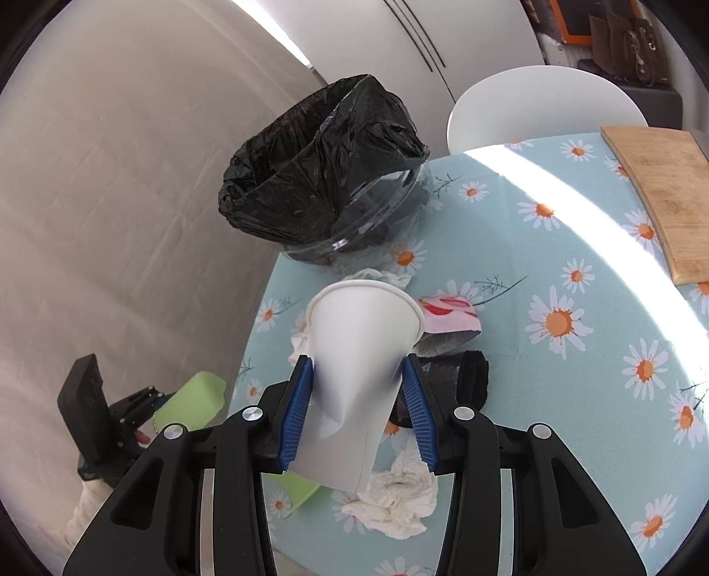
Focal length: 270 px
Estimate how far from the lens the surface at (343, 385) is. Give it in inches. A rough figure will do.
4
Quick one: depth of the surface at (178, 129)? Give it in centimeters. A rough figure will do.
50
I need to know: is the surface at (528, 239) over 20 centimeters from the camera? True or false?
true
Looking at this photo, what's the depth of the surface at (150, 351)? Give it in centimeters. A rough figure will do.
46
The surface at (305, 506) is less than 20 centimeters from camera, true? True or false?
false
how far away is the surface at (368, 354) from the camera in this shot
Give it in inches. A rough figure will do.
4
